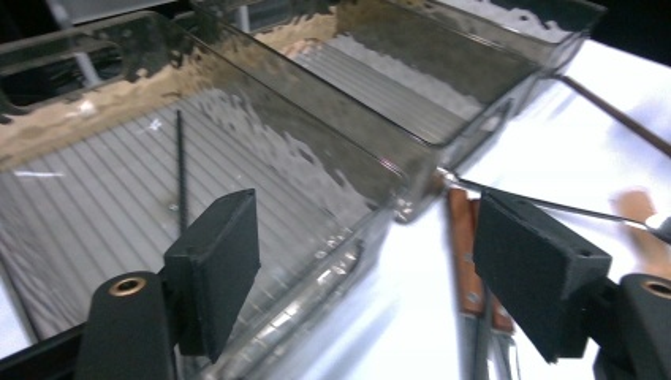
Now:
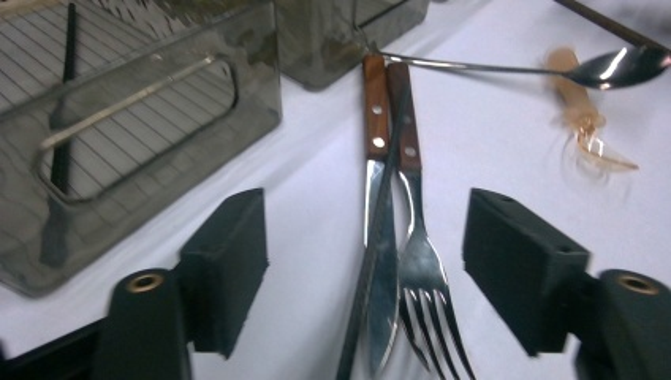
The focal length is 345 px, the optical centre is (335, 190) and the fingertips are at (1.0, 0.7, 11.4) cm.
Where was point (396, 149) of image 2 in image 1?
[490, 312]
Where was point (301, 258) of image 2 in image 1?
out of view
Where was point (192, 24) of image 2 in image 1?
[299, 159]
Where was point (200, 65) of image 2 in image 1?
[340, 261]
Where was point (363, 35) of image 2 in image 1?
[452, 172]
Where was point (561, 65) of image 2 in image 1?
[636, 209]
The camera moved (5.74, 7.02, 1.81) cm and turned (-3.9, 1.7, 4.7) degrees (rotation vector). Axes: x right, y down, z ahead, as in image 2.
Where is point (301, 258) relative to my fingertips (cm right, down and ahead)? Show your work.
Same point in image 1: out of view, so can't triangulate
Estimated depth ~ 16.0 cm
Right of the camera = (x - centre x) * depth / focal length = (301 - 335) * 16.0 / 345 = -1.6 cm
Down from the camera = (y - centre y) * depth / focal length = (258 - 190) * 16.0 / 345 = 3.2 cm
From the fingertips = (right, down, depth) - fingertips = (-1.6, 3.2, 16.0) - (1.0, 0.7, 11.4) = (-2.6, 2.5, 4.6) cm
Between the fingers? no
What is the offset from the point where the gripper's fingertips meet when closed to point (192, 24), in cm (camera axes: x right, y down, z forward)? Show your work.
Same point in image 1: (299, 159)
Lens distortion: small
With the camera's turn undone = (299, 159) rotated by (3.9, -1.7, -4.7) degrees = (285, 139)
Parallax in y = 139 - 24 = 115 px
Pixels from centre = 139 - 190 = -51 px
Depth = (focal length * move down - pixels from centre * move ahead) / parallax = (345 * 7.02 - (-51) * 1.81) / 115 = (2421.9 - (-92.31)) / 115 = 2514.21 / 115 = 21.9 cm
Right of the camera ~ -9.2 cm
Down from the camera ~ -10.6 cm
From the fingertips = (right, down, depth) - fingertips = (-9.2, -10.6, 21.9) - (1.0, 0.7, 11.4) = (-10.2, -11.3, 10.5) cm
Between the fingers? no
